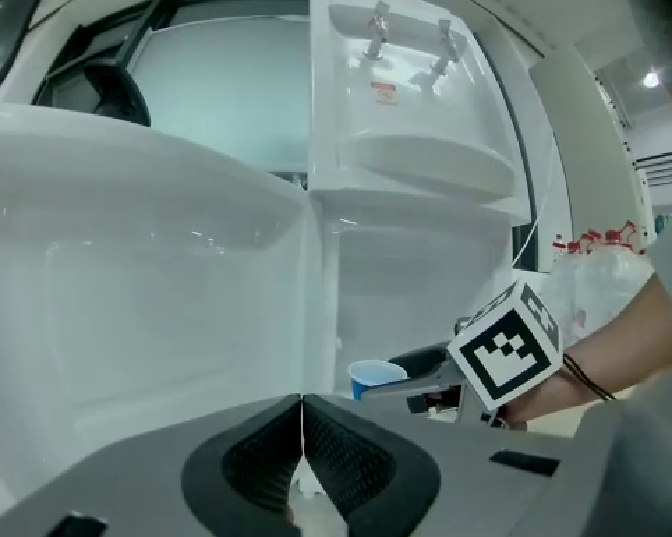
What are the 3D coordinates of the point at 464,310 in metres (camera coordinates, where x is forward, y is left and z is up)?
(0.288, -0.189, -0.056)

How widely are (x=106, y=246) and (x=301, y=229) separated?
15.7cm

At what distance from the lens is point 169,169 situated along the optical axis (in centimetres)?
9.8

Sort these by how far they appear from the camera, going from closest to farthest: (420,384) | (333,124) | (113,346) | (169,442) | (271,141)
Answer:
(169,442)
(113,346)
(420,384)
(333,124)
(271,141)

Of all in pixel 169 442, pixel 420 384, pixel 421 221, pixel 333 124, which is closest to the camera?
pixel 169 442

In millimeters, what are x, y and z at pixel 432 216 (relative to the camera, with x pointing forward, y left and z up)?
(244, -114, 61)

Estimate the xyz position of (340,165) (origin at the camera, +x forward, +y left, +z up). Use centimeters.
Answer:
(20.1, -0.7, 10.1)

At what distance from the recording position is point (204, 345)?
141 millimetres

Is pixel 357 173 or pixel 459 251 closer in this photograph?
pixel 357 173

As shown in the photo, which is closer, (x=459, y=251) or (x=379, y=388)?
(x=379, y=388)

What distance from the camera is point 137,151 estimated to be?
0.079m

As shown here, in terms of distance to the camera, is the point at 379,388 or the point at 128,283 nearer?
the point at 128,283

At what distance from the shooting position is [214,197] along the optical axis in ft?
0.438

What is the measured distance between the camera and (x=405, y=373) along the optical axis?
245 mm

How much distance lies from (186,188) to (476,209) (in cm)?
27.8

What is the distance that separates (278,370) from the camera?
7.61 inches

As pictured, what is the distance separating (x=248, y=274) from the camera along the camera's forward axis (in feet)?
0.598

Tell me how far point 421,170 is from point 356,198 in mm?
71

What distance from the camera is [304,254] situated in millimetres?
199

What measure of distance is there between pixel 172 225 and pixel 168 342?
3.39 inches

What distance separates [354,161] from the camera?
200mm

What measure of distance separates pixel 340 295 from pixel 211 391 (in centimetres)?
17.6

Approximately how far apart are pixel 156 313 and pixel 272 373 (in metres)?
0.128
